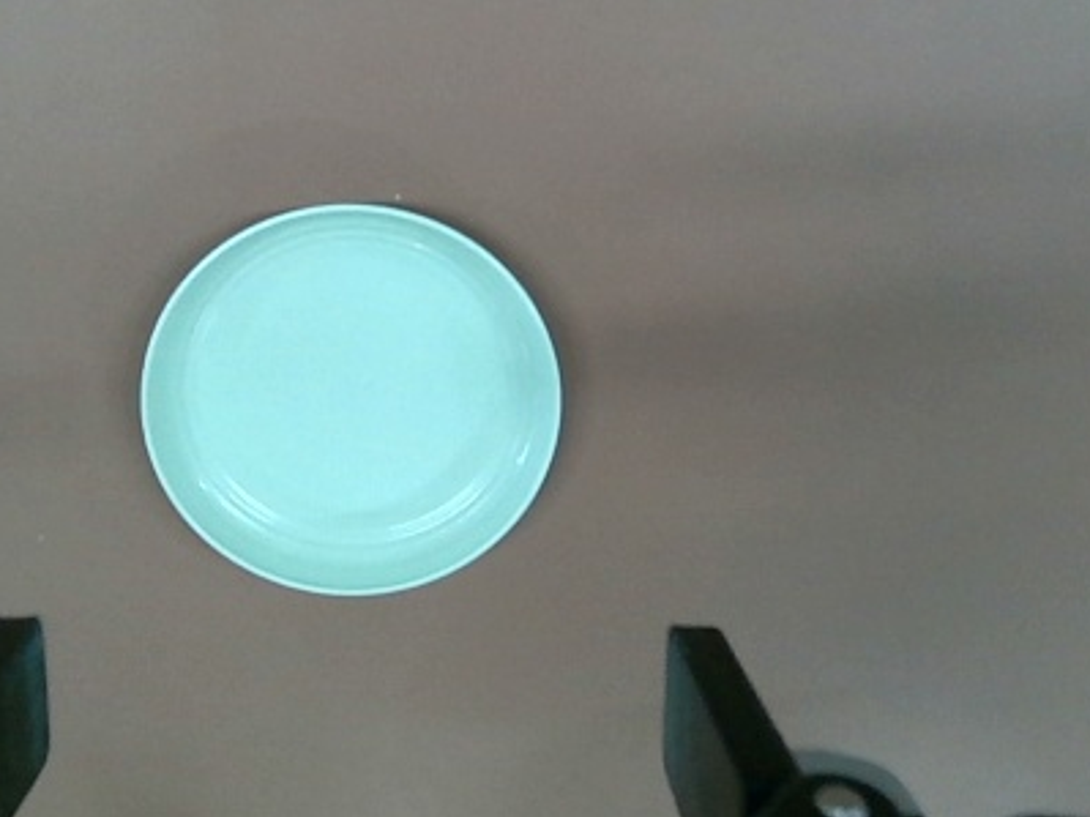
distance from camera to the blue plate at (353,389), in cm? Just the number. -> 51.0
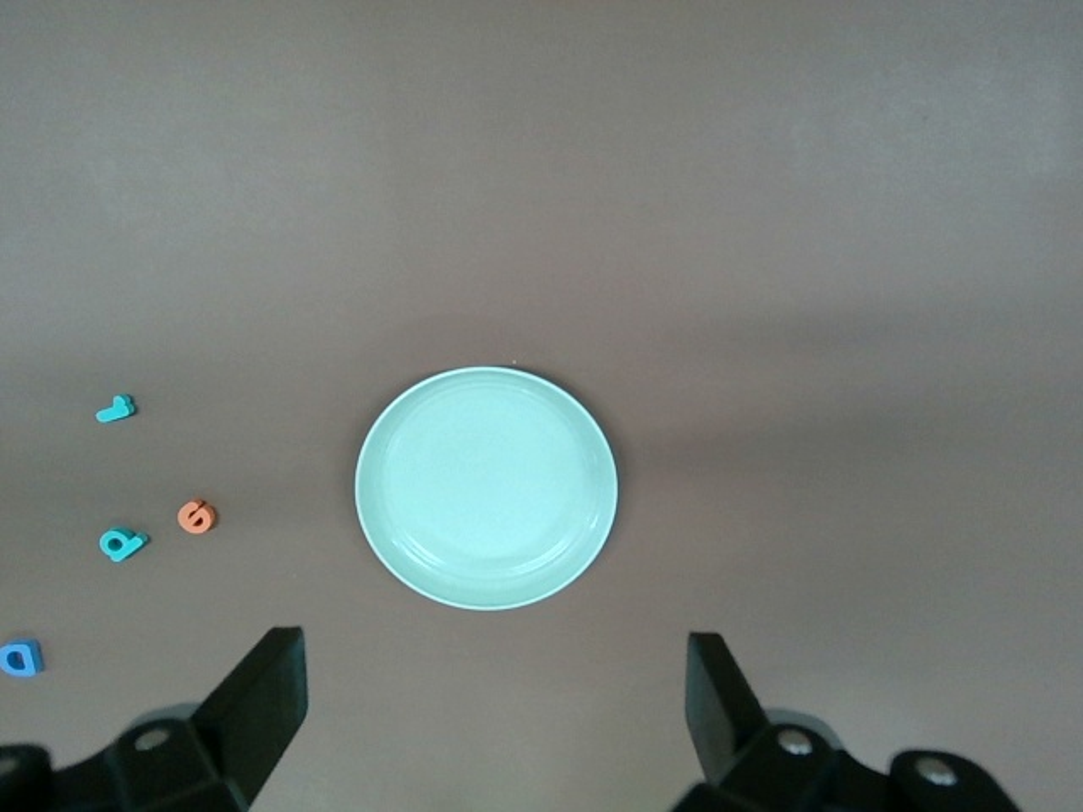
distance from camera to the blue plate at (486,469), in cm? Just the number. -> 50.4
